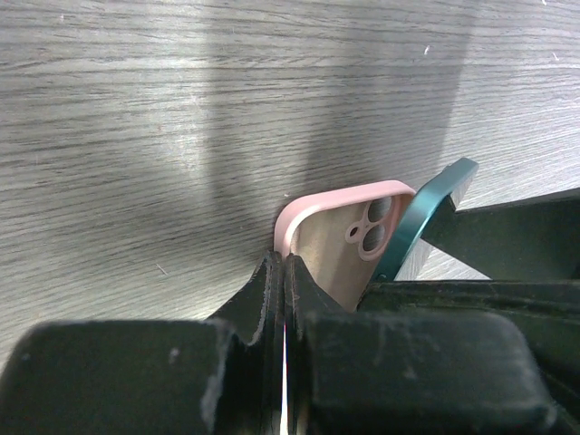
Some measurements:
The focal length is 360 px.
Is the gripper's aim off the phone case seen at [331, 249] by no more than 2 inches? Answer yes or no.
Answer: Yes.
